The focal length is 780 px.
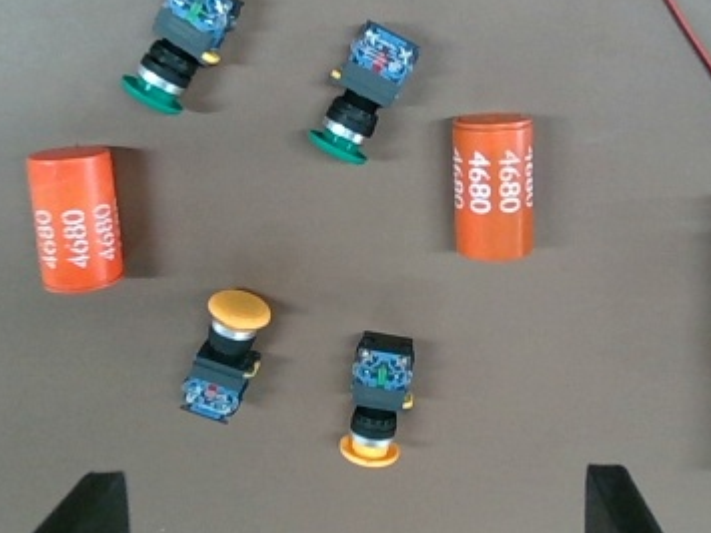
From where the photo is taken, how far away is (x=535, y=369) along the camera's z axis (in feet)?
1.656

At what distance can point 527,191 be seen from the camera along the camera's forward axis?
17.14 inches

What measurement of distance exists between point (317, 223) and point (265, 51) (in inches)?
4.33

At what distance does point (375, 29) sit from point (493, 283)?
17.5 cm

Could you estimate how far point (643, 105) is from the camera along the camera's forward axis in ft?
1.454

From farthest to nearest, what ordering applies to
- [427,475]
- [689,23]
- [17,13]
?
1. [427,475]
2. [17,13]
3. [689,23]

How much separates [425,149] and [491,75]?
0.196 ft

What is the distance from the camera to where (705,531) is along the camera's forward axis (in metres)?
0.529

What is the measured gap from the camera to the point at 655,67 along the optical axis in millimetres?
435

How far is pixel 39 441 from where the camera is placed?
55.7 centimetres

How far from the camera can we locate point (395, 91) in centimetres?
42.9

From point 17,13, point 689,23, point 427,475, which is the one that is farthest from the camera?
point 427,475

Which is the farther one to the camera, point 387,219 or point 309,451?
point 309,451

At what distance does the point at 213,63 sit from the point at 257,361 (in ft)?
0.626

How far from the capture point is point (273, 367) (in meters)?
0.523

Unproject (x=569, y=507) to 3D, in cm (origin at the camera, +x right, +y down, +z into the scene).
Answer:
(14.6, 16.3, 53.3)

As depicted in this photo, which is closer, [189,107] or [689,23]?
[689,23]

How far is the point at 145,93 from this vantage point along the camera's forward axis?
1.454 ft

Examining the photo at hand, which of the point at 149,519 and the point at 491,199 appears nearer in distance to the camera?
the point at 491,199

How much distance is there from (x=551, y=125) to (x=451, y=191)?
7.3 cm

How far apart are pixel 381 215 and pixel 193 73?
141 mm

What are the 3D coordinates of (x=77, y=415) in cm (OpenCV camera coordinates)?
(-18.7, 10.0, 54.9)

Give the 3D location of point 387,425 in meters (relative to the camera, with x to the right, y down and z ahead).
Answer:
(0.021, 0.099, 0.496)
